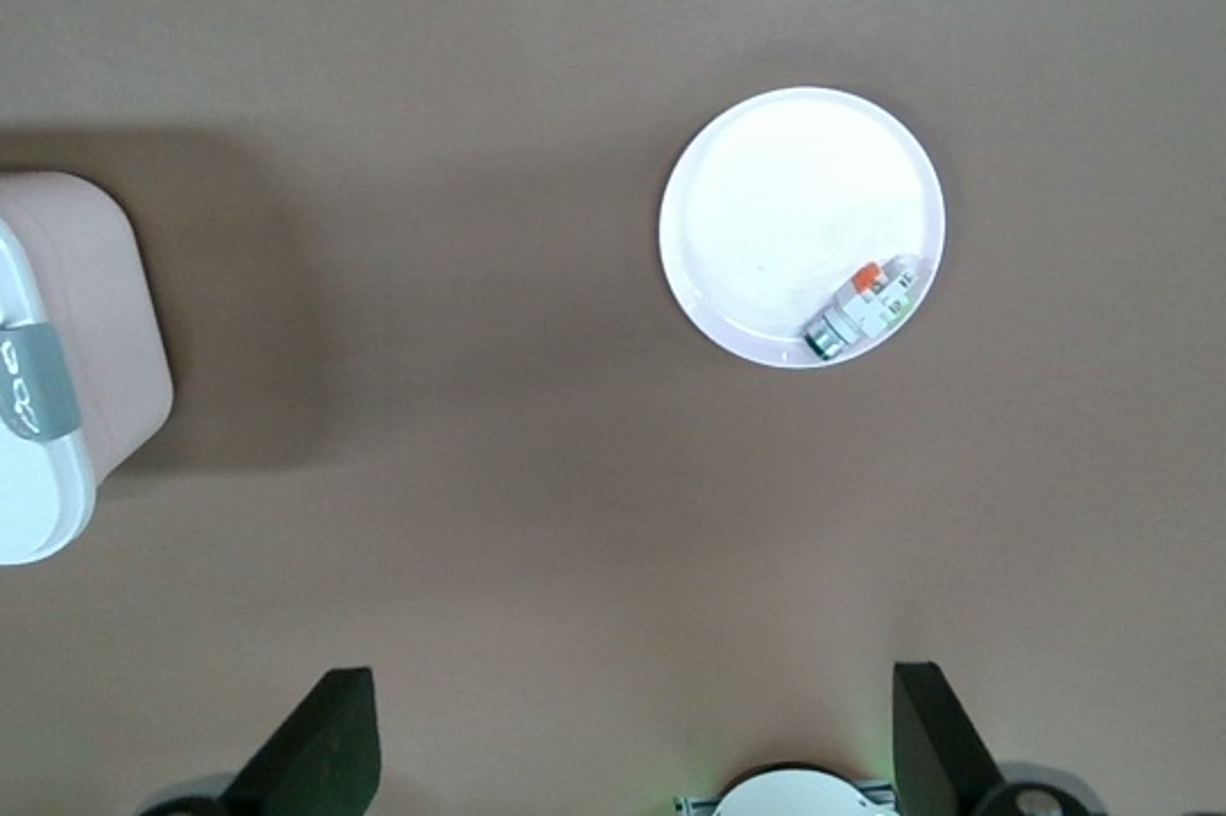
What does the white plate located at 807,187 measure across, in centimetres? 18.4
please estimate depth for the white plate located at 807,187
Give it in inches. 22.6
